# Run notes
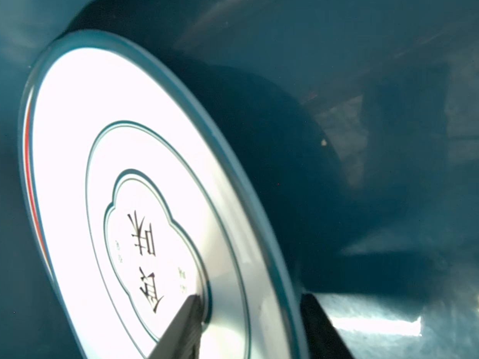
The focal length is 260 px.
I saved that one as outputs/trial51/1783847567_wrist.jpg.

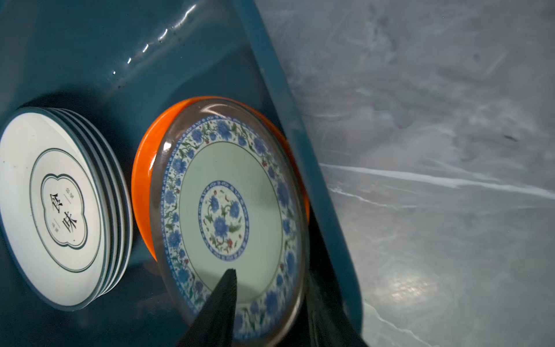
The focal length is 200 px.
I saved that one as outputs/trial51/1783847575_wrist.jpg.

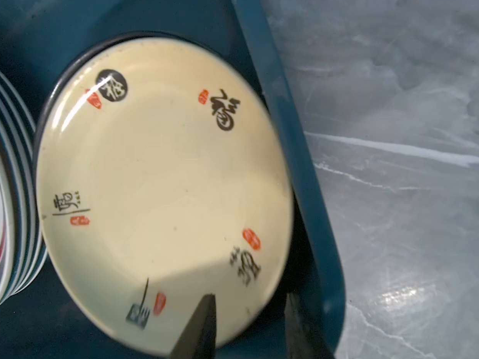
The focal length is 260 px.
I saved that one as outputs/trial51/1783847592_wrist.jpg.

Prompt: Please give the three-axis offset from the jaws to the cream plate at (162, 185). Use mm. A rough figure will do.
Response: left 48 millimetres, then up 11 millimetres, then forward 62 millimetres

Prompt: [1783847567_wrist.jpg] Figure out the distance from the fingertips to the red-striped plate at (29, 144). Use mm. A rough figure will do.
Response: about 162 millimetres

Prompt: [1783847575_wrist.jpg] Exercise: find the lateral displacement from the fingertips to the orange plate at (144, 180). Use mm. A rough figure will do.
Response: left 104 millimetres

